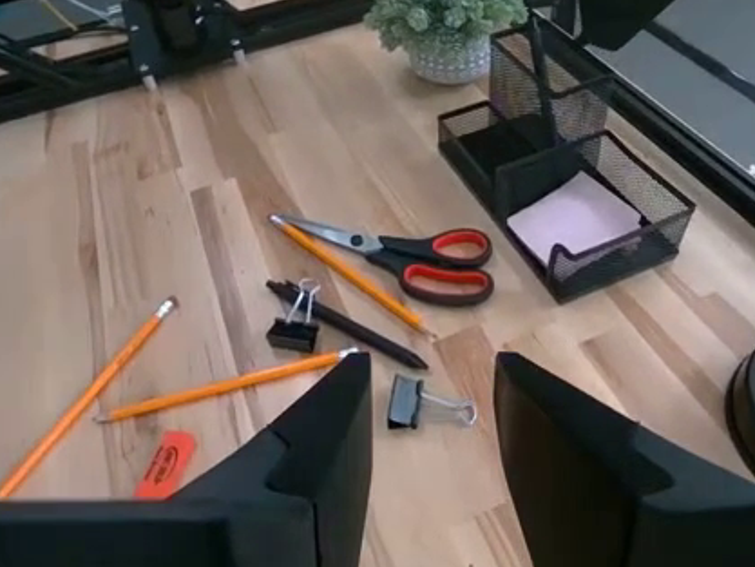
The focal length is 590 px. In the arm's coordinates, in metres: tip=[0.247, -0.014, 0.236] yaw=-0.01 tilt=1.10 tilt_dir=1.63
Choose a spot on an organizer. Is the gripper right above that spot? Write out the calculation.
Organizer: pixel (567, 174)
Going straight down, the gripper lands: below the image
Error right in the image ≈ 0.106 m
Error up in the image ≈ 0.316 m
Image right, in the arm's axes = (cos(yaw), sin(yaw)) = (cos(-0.01), sin(-0.01)) = (1.000, -0.010)
Image up, in the arm's axes = (-sin(yaw), cos(yaw)) = (0.010, 1.000)
Move = error right × image right + error up × image up = 0.106 × (1.000, -0.010) + 0.316 × (0.010, 1.000) = (0.109, 0.315) m
Goal = tip + move = (0.247, -0.014) + (0.109, 0.315) = (0.356, 0.301) m
Distance to move = √(0.109² + 0.315²) = 0.333 m
Lined up (within 0.02 m)? 0.333 ≥ 0.02, so no
